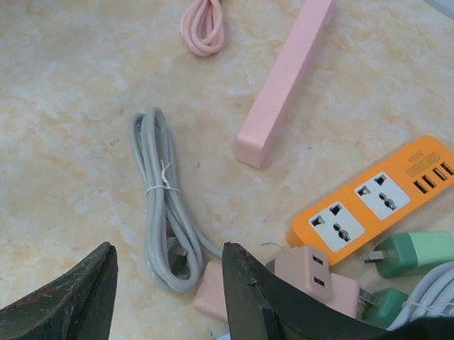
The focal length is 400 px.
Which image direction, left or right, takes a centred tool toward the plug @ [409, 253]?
right
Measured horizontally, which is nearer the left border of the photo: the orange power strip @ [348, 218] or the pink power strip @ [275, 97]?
the pink power strip
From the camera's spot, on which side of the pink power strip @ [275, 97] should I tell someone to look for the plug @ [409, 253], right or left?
right
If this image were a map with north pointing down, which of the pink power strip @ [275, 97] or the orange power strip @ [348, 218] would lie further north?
the orange power strip
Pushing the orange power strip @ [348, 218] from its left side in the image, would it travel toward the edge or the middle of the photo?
the edge
